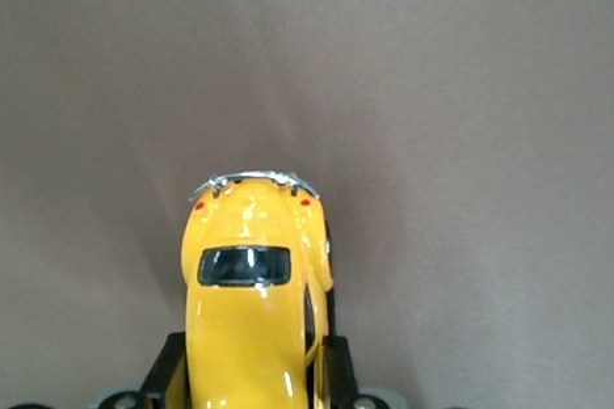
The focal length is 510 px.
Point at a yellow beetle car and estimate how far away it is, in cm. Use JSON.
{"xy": [255, 251], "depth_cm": 14.5}
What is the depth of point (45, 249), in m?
0.189
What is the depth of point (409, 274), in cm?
17.7
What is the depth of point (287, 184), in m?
0.161
